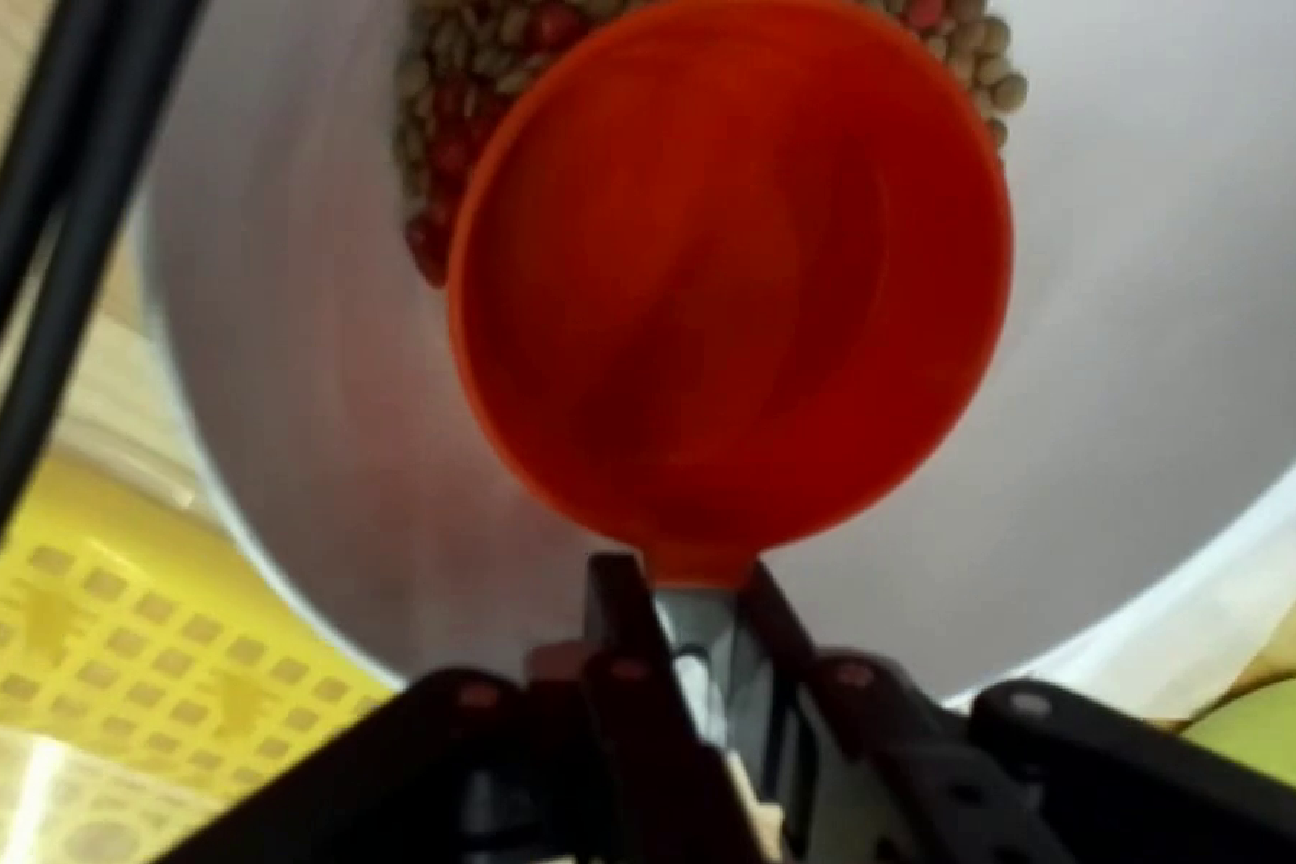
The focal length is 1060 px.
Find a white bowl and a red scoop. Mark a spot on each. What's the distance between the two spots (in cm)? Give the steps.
White bowl: at (1189, 289), depth ≈ 17.0 cm
Red scoop: at (727, 289), depth ≈ 18.4 cm
Difference in the image plane ≈ 7.1 cm
Depth difference = 18.4 − 17.0 = 1.4 cm
Distance = √(difference in the image plane² + depth difference²) = √(7.1² + 1.4²) = 7.2 cm
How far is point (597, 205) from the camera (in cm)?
17.6
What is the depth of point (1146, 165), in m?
0.169
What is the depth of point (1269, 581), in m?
0.293
